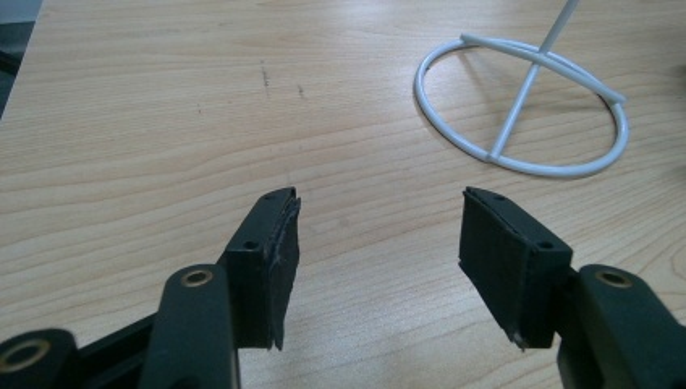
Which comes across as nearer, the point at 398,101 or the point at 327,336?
the point at 327,336

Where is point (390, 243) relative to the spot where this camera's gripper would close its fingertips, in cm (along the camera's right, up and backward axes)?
(1.2, -1.7, -5.1)

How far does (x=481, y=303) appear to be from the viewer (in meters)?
0.149

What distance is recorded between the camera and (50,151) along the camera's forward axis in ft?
0.599

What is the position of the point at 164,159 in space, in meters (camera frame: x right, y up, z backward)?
(-0.094, 0.018, -0.184)

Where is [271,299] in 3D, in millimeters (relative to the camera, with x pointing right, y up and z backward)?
(-15, -22, -74)

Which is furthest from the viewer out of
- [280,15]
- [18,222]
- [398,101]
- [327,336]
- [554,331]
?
[280,15]

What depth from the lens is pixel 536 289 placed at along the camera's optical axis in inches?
2.83

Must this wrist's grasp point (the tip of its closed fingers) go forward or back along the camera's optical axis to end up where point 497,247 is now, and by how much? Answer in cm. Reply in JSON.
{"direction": "back", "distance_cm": 3.0}

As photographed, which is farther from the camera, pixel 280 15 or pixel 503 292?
pixel 280 15

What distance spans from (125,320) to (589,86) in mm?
283

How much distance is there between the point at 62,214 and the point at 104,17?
181 mm

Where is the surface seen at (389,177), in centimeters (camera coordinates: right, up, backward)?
(2.5, 0.9, -18.7)

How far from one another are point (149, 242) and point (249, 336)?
0.105m

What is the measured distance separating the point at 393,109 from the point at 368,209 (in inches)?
3.09

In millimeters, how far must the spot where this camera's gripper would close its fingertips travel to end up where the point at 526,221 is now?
45

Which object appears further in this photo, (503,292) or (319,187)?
(319,187)

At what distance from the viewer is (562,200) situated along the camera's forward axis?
0.185 metres

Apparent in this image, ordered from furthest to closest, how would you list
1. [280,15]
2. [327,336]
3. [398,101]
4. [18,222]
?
[280,15] → [398,101] → [18,222] → [327,336]

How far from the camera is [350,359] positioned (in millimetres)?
133

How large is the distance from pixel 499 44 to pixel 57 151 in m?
0.274

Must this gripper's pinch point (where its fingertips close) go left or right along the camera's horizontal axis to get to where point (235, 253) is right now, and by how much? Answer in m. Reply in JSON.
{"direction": "left", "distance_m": 0.032}

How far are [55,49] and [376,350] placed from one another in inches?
10.93

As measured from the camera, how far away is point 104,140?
190 mm

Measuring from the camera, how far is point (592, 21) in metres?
0.306

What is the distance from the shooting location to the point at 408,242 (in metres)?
0.164

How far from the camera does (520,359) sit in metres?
0.137
